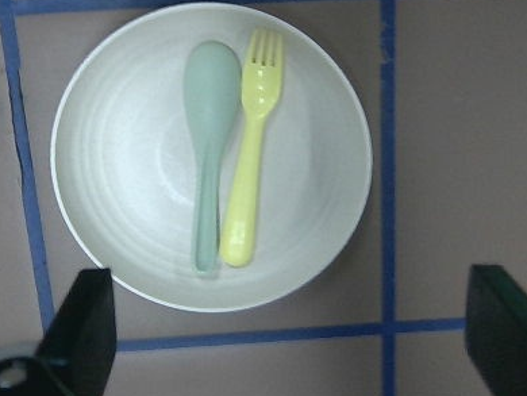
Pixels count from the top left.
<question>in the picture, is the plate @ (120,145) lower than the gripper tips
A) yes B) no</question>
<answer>B) no</answer>
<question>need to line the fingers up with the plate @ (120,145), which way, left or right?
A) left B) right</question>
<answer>A) left</answer>
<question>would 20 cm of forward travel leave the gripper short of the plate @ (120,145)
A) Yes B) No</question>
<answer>A) Yes</answer>
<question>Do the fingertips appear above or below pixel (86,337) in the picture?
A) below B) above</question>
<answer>B) above</answer>
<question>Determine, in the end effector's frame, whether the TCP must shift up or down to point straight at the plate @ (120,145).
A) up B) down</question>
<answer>B) down</answer>
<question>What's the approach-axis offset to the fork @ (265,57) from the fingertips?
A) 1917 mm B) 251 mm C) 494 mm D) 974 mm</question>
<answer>B) 251 mm</answer>
